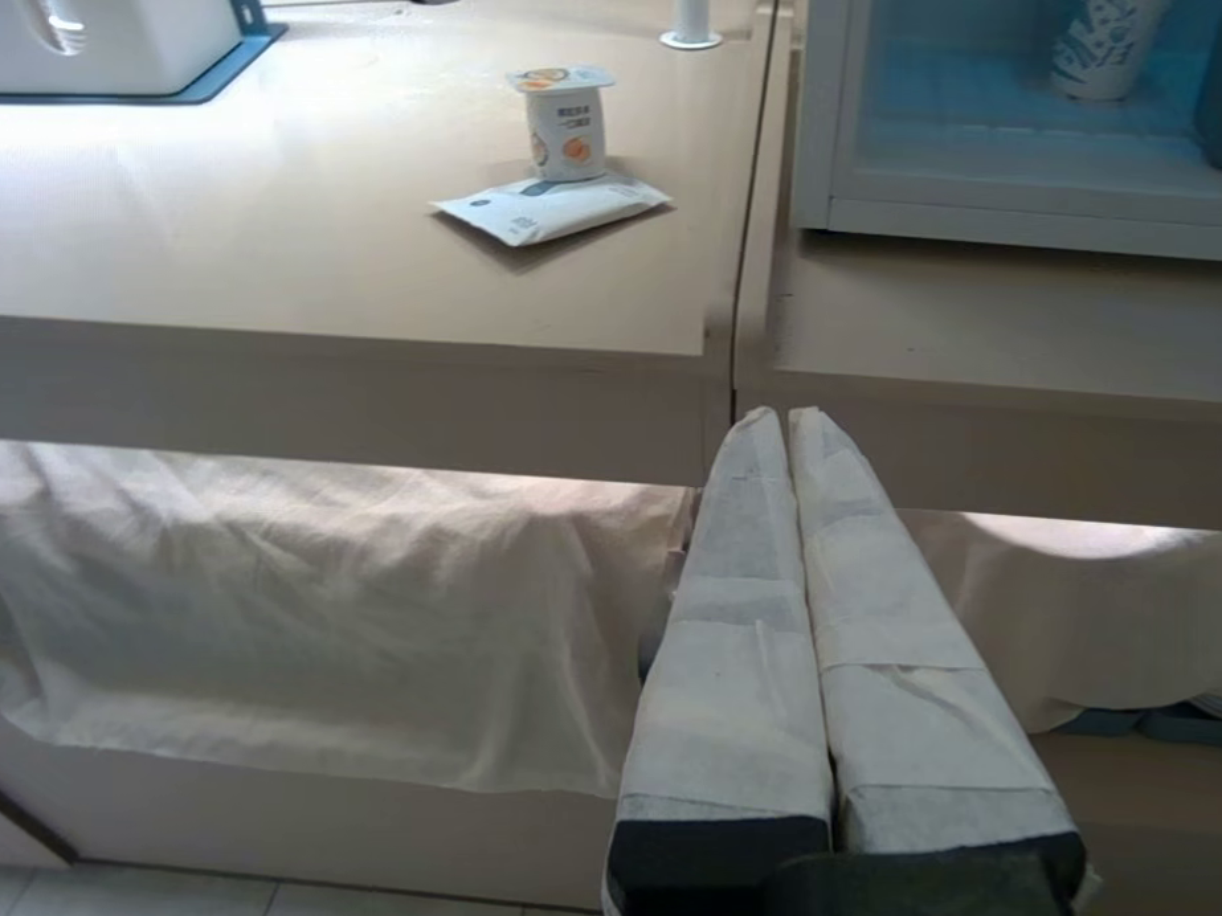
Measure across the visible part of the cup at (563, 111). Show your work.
Real size ≈ 6.7 cm
Opposite edges: (560, 68), (568, 180)
Size in the image = √((568 − 560)² + (180 − 68)²) = 112 px
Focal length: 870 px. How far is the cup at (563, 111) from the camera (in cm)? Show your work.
Distance from the camera = focal length × real size / size in the image = 870 × 6.7 / 112 = 52.0 cm
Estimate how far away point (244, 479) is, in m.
0.81
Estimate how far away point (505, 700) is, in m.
0.79
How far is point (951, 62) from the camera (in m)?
0.58
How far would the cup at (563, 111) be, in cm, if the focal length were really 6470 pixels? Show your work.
Distance from the camera = focal length × real size / size in the image = 6470 × 6.7 / 112 = 387.0 cm
